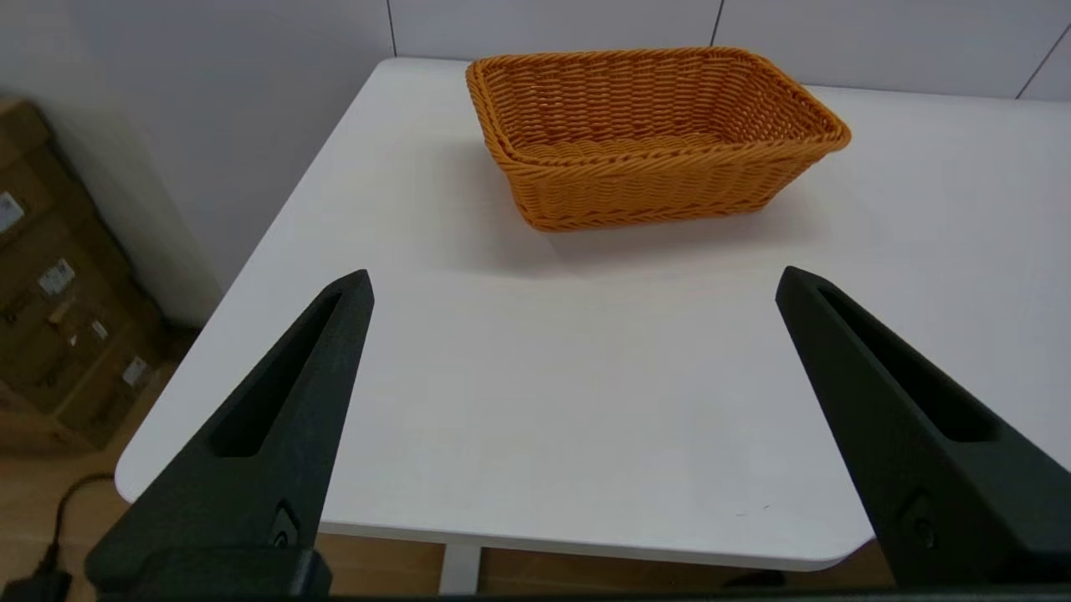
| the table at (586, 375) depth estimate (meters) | 0.37 |
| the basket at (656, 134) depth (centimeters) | 58 |
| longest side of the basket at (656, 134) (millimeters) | 296 |
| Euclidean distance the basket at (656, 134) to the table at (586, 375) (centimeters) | 33 |
